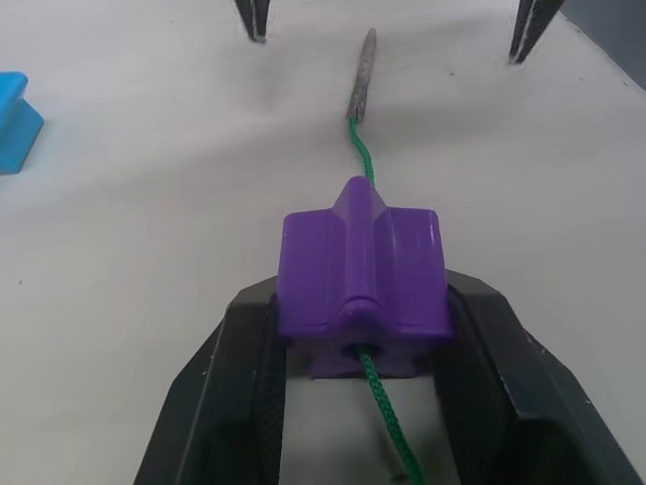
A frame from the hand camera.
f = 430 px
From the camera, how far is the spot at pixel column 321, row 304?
It's roughly 75 mm from the lens.
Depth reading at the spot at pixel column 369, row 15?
I'd estimate 180 mm.
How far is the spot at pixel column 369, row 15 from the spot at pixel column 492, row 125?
Roughly 83 mm in a straight line.
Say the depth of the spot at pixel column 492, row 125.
I'd say 132 mm.
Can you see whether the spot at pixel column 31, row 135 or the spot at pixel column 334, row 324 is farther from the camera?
The spot at pixel column 31, row 135.
